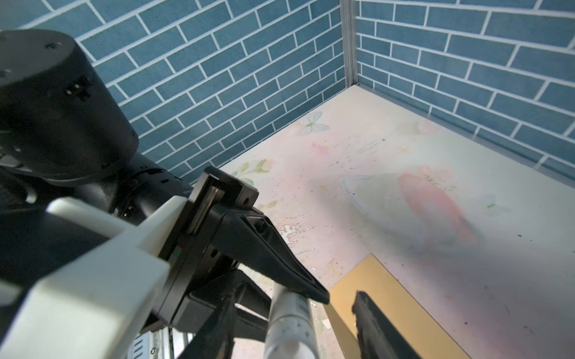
Input: Where is the white tube relative to my fingertips, in my own frame? Use a full sentence.
Output: To bring the fingertips to the white tube, the gripper must move 0.0 centimetres left, 0.4 centimetres down and 0.6 centimetres back.
